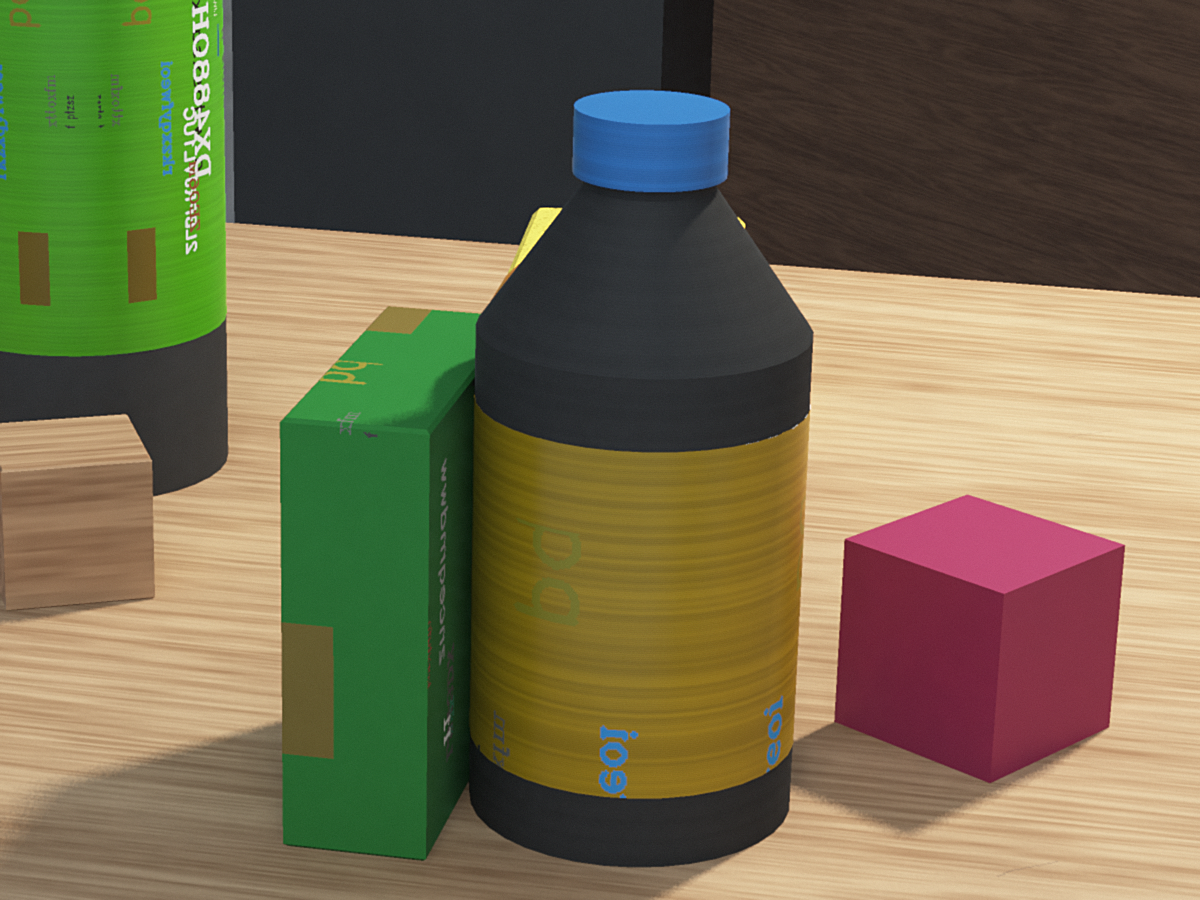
Between the bottle near <638, 509> and the box near <379, 589>, the bigger item is the bottle.
From the image, the width of the bottle near <638, 509> is estimated at 6.5 cm.
The span of the block near <978, 635> from edge to edge is 6.0 cm.
Measured in 3D, the distance from the cube near <75, 513> to the bottle near <638, 509> is 19.1 cm.
Between the cube near <75, 513> and the box near <379, 589>, the lens is nearest to the box.
